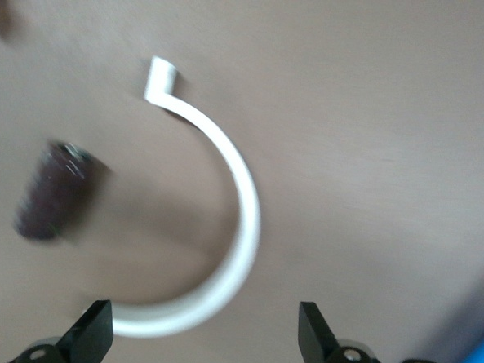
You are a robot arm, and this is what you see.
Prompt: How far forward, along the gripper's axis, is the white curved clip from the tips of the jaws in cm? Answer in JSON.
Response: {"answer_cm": 5.7}

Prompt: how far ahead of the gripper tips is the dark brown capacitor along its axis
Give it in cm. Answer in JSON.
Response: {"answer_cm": 3.0}

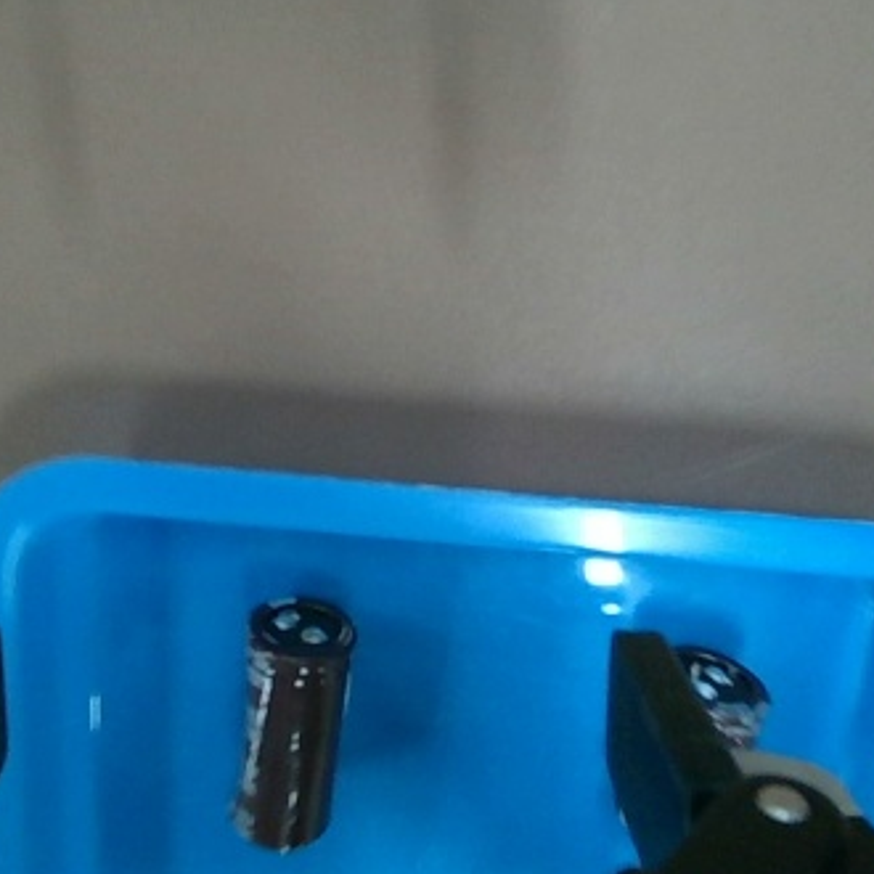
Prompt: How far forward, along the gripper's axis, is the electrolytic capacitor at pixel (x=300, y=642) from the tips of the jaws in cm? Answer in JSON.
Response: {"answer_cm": 9.7}

